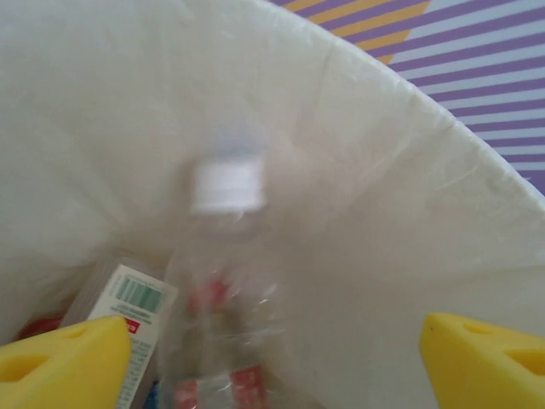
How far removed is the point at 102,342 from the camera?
0.262 feet

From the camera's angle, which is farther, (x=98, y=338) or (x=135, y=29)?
(x=135, y=29)

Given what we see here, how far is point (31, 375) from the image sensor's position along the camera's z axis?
0.201 ft

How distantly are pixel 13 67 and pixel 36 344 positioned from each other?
88 mm

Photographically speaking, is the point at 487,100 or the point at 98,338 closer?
the point at 98,338

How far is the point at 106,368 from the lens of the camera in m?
0.08

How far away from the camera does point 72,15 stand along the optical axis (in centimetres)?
10.4

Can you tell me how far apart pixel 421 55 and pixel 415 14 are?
0.057ft

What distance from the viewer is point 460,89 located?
150mm

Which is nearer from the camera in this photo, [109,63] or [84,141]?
[109,63]

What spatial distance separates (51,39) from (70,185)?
2.61 inches

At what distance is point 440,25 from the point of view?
13.9 cm

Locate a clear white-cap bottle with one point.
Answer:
[226, 184]

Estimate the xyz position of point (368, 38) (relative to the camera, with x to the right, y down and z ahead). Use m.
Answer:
(0.047, -0.079, 0.157)

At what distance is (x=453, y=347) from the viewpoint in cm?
7.8

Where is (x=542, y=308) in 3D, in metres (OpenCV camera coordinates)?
(0.079, 0.030, 0.096)

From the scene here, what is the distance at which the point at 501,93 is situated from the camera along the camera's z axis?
5.63 inches

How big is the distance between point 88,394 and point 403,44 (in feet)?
0.56
